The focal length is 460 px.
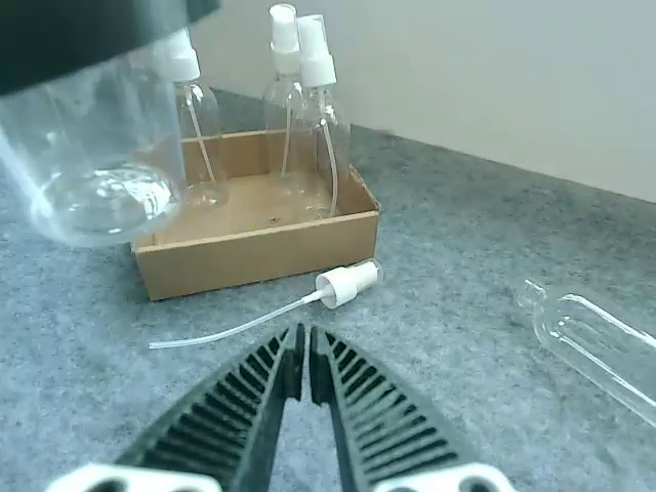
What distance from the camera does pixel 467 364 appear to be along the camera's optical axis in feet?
0.85

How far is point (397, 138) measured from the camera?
49.5 cm

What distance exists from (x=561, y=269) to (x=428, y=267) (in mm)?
93

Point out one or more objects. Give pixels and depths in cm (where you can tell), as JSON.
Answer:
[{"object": "held bottle", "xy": [97, 154]}, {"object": "box", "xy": [257, 251], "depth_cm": 29.0}]

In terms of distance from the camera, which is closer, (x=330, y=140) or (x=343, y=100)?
(x=330, y=140)

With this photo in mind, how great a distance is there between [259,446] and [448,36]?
416 millimetres

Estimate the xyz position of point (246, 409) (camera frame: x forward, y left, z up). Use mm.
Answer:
(95, 19, -33)

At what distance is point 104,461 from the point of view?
0.21 metres

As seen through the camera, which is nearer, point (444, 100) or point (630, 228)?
point (630, 228)

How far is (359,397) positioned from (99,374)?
0.20 meters

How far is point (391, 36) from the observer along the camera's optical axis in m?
0.45

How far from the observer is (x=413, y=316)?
0.942 ft

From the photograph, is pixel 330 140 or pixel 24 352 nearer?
pixel 24 352

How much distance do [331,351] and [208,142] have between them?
279 mm

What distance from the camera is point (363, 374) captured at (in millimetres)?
105

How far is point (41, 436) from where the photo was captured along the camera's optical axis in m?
0.22

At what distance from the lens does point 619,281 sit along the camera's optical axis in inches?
12.48

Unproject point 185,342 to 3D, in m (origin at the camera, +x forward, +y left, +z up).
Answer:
(0.267, 0.089, -0.055)
